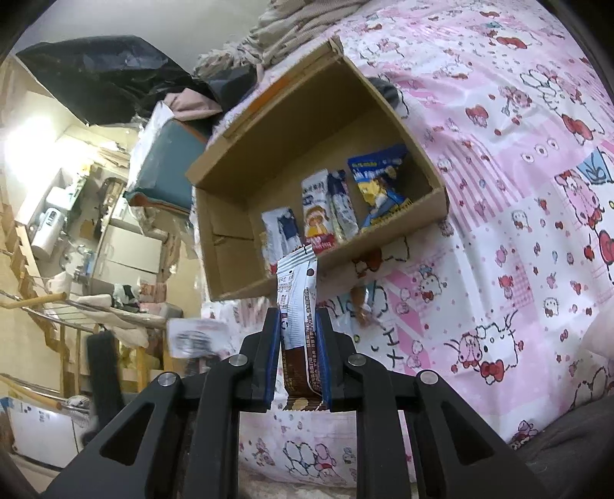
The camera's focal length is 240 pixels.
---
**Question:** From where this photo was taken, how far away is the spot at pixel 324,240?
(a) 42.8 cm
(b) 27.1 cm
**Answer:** (b) 27.1 cm

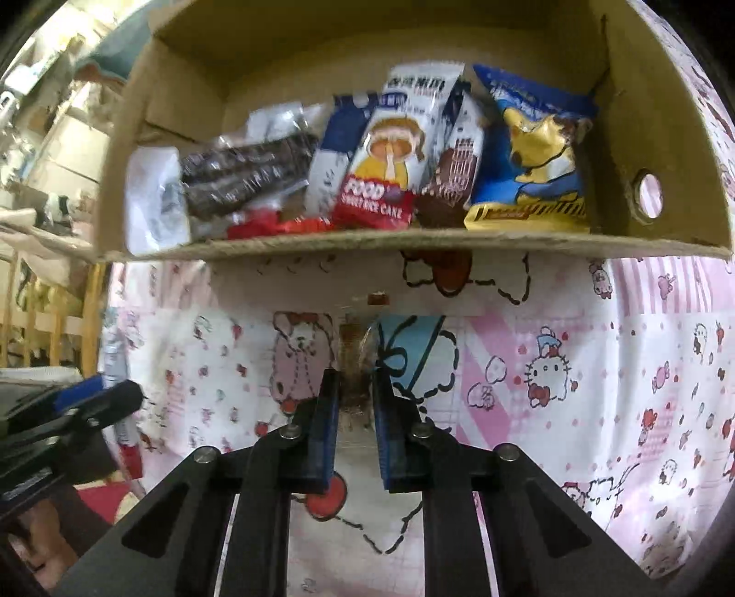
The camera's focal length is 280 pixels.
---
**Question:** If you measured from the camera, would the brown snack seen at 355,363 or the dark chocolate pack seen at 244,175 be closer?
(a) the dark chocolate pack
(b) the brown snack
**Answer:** (b) the brown snack

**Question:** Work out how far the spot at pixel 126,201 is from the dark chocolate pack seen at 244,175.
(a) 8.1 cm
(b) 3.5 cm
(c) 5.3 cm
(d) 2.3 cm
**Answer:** (a) 8.1 cm

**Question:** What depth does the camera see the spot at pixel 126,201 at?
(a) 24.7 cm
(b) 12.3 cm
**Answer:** (b) 12.3 cm

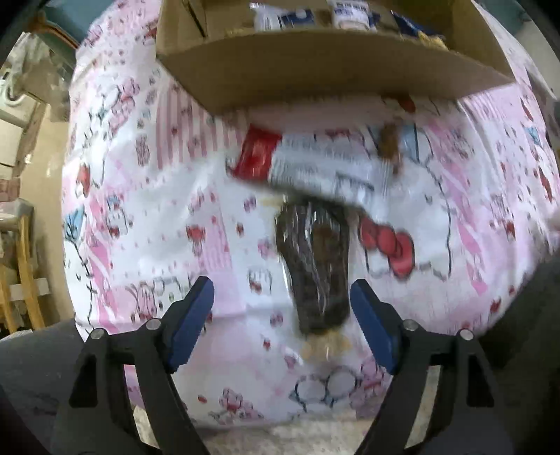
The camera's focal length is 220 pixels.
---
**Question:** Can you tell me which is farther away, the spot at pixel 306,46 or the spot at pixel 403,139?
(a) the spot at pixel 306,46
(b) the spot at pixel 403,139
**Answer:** (b) the spot at pixel 403,139

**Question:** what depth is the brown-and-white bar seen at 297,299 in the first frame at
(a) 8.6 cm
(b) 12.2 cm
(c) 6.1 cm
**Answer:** (b) 12.2 cm

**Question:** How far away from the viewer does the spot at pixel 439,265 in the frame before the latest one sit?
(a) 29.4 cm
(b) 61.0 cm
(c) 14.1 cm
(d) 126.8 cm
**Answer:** (c) 14.1 cm

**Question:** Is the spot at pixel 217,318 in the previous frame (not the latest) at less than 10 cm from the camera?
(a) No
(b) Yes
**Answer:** (a) No

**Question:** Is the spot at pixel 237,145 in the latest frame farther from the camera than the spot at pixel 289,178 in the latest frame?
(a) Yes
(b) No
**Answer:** (a) Yes

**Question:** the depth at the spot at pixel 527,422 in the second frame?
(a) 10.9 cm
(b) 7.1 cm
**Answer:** (a) 10.9 cm

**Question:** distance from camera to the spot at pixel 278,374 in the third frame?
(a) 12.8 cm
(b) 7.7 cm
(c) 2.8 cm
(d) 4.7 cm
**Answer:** (a) 12.8 cm

